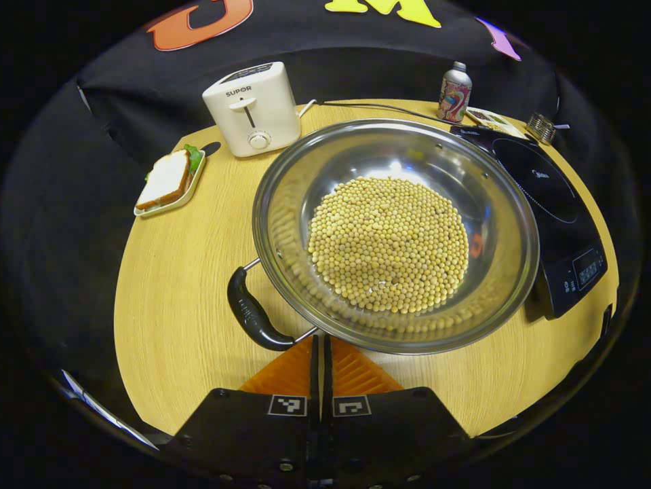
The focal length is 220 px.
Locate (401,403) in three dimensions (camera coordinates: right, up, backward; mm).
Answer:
(30, -71, -59)

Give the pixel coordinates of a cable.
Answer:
(382,109)

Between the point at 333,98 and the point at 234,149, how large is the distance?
1.107 ft

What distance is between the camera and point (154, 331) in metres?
0.201

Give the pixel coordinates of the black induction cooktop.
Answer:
(545, 197)

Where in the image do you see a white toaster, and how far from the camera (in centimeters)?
[252, 109], 24.2 centimeters

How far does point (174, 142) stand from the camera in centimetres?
49.7

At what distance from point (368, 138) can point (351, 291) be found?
203 millimetres

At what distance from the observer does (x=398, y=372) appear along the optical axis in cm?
16.2

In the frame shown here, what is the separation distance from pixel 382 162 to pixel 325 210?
106 mm

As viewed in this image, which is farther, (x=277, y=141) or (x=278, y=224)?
(x=277, y=141)

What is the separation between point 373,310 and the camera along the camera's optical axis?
0.190 meters

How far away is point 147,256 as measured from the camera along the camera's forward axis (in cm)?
25.9

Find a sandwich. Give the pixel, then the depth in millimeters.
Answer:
(168, 182), 283 millimeters

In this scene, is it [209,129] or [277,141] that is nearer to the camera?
[277,141]

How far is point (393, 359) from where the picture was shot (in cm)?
17.0

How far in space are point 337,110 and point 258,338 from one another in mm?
509

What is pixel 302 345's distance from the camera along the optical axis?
13.1 cm

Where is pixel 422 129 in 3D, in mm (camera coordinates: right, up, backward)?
(116, 159, -210)

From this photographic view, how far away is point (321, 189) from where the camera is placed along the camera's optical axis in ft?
0.832

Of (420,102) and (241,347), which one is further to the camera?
(420,102)

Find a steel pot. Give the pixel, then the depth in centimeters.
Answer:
(505, 272), 14.9 centimeters

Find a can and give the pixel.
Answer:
(454, 92)
